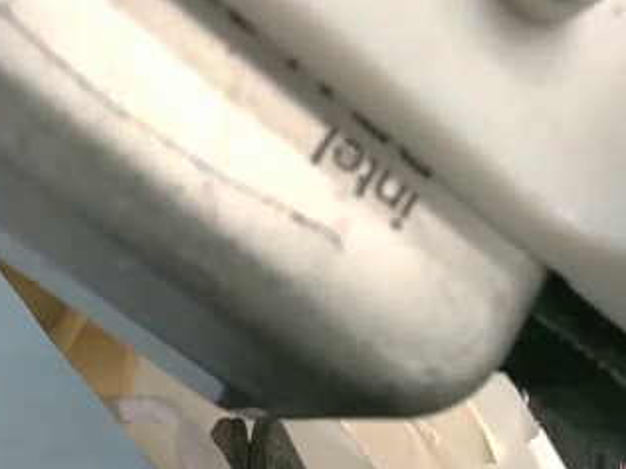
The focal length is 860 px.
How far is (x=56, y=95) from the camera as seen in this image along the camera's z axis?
0.042 m

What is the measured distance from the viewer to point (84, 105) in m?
0.042

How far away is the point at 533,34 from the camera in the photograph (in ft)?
0.146

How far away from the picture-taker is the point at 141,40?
0.043 meters

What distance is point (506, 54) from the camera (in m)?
0.044

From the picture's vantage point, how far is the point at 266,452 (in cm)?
12.1

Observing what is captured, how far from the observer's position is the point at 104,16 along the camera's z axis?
0.138 ft

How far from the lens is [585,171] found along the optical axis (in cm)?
4.6
